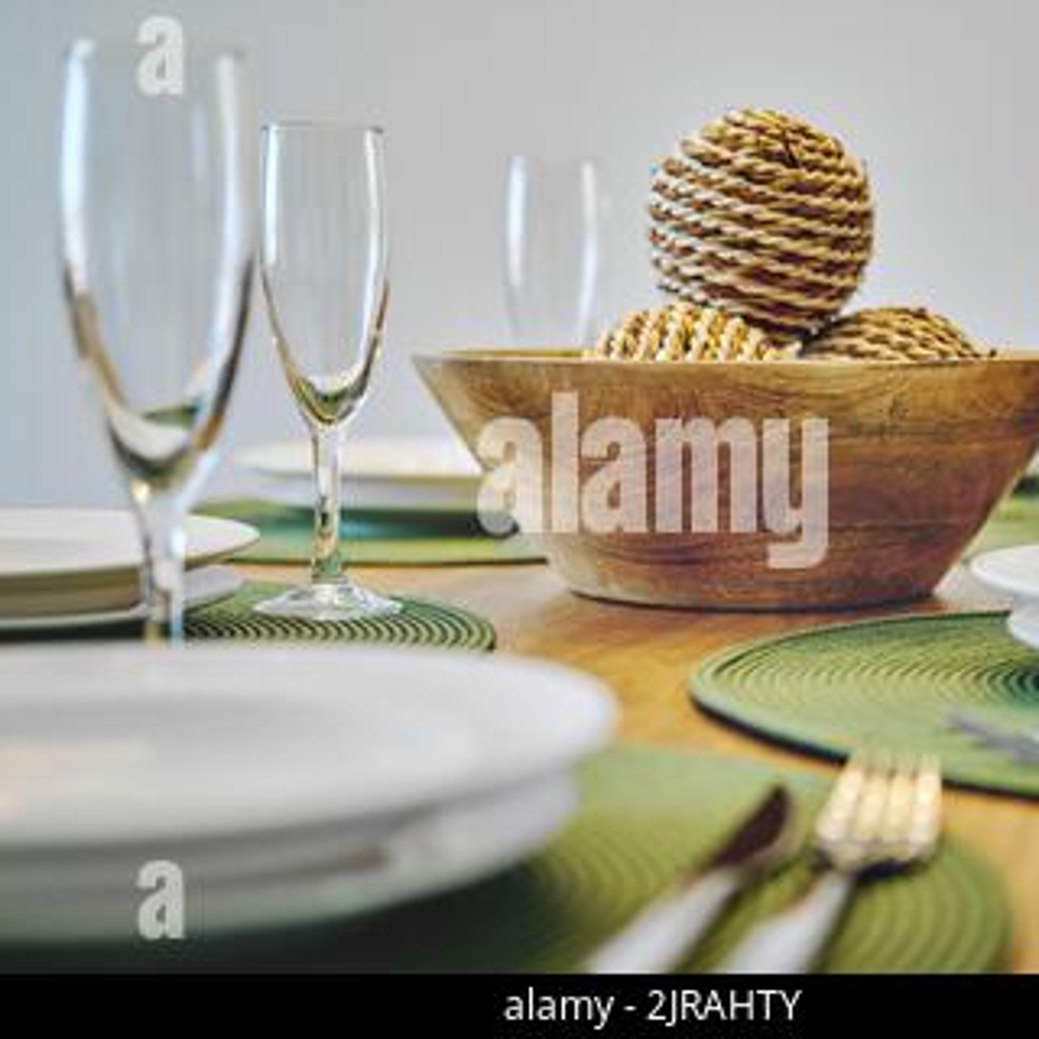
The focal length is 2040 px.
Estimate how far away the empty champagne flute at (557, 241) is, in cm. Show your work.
Edges: (551, 159), (551, 349)
True size ≈ 16.6 cm
Size in the image = 349 − 159 = 190 px
Depth = focal length × true size / size in the image = 2040 × 16.6 / 190 = 178.2 cm
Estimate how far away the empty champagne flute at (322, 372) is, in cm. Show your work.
Edges: (328, 122), (328, 622)
True size ≈ 25.5 cm
Size in the image = 622 − 122 = 500 px
Depth = focal length × true size / size in the image = 2040 × 25.5 / 500 = 104.0 cm
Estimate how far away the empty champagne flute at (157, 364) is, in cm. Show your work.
Edges: (153, 18), (153, 638)
True size ≈ 19.6 cm
Size in the image = 638 − 18 = 620 px
Depth = focal length × true size / size in the image = 2040 × 19.6 / 620 = 64.5 cm
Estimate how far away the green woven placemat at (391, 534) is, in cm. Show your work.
Edges: (200, 513), (524, 537)
True size ≈ 23.3 cm
Size in the image = √((524 − 200)² + (537 − 513)²) = 325 px
Depth = focal length × true size / size in the image = 2040 × 23.3 / 325 = 146.3 cm
